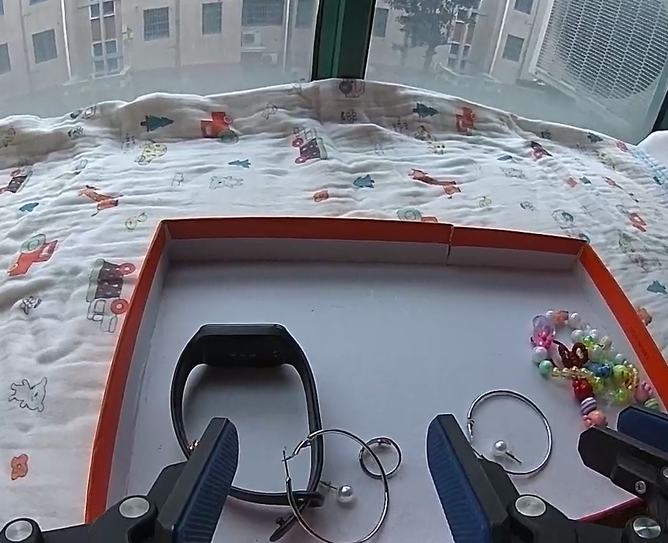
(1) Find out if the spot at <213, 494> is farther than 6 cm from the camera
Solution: Yes.
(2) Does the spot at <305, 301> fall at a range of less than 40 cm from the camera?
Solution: Yes.
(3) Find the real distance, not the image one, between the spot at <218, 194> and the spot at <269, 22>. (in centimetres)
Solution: 21.3 cm.
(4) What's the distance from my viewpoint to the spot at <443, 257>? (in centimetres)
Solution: 27.4 cm.
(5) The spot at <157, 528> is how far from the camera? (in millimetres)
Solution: 68 mm.
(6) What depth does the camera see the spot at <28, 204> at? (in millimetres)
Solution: 278 mm.
